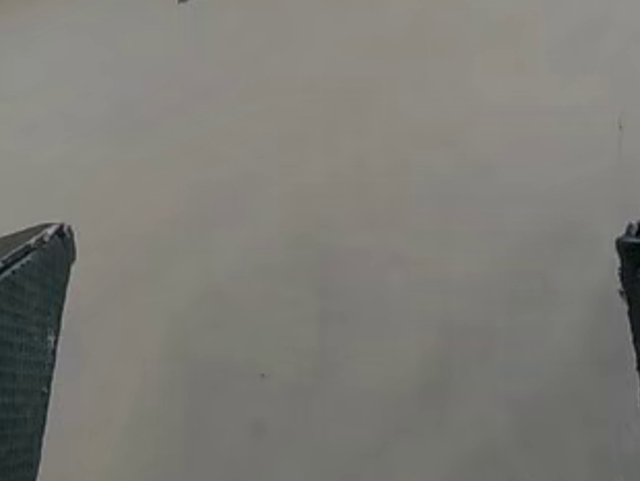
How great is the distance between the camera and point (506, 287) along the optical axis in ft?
0.427

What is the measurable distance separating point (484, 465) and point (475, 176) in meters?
0.052

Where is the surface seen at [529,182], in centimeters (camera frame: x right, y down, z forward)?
(3.6, -1.0, 14.2)

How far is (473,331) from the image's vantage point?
0.417ft

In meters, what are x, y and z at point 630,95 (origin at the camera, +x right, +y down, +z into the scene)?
(0.056, -0.026, 0.148)

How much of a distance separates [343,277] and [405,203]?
18mm

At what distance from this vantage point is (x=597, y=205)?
5.34 inches

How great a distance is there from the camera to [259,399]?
0.422 feet

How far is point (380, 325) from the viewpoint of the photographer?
0.434 feet

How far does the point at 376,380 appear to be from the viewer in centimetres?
12.7

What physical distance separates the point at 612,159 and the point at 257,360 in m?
0.069

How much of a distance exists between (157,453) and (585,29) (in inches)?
4.39

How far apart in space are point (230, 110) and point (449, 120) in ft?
0.150

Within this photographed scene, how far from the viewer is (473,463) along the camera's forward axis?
0.378 feet

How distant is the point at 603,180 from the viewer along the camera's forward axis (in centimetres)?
13.8

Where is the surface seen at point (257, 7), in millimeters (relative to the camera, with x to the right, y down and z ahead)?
(-15, -55, 188)

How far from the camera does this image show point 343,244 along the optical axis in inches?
5.65
